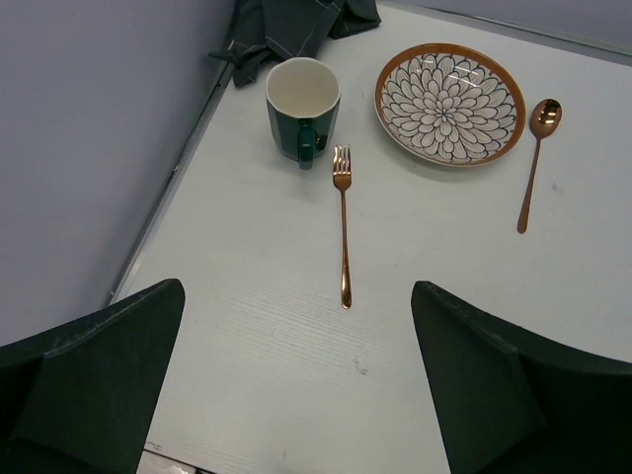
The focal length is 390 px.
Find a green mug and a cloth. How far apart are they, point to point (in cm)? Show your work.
Green mug: at (301, 84), depth ≈ 42.3 cm
Cloth: at (279, 30), depth ≈ 54.4 cm
Gap in the image plane ≈ 13.2 cm
Depth gap = 54.4 − 42.3 = 12.1 cm
Distance = √(gap in the image plane² + depth gap²) = √(13.2² + 12.1²) = 17.9 cm
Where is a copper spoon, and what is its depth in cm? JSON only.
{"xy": [547, 113], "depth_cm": 52.3}
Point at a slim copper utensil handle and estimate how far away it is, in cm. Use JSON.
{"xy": [523, 219], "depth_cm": 48.6}
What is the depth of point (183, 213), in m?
0.484
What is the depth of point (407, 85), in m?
0.552
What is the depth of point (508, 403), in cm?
7.7
